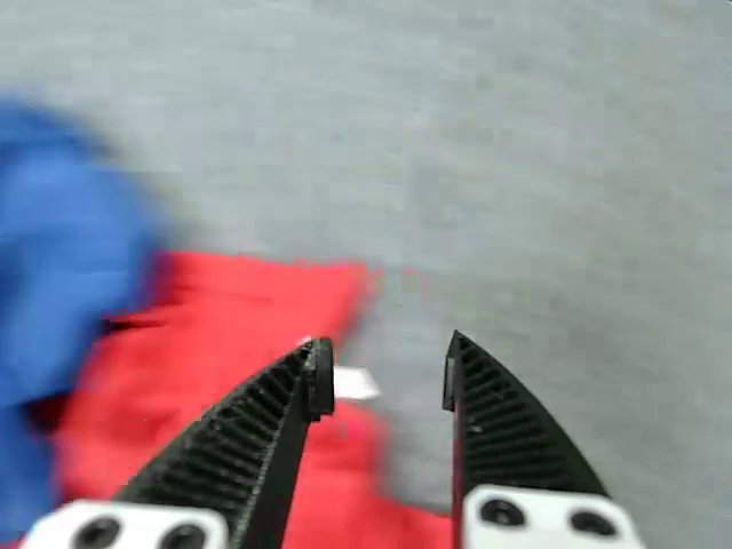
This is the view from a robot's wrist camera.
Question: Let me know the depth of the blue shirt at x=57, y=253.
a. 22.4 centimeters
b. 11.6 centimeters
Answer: a. 22.4 centimeters

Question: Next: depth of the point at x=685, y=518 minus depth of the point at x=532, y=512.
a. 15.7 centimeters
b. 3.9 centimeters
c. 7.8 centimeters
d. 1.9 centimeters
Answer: a. 15.7 centimeters

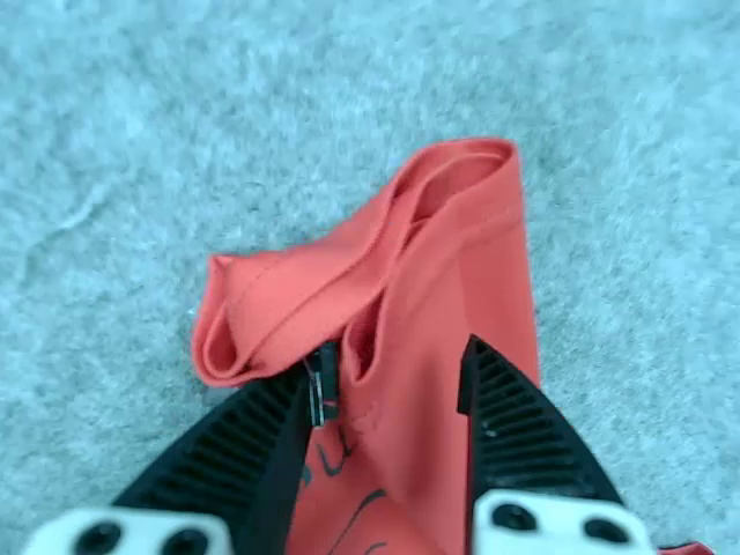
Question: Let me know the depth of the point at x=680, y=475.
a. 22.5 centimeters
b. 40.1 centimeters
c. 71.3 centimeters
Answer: a. 22.5 centimeters

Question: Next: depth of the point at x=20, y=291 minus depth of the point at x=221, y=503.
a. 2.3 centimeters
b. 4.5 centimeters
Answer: b. 4.5 centimeters

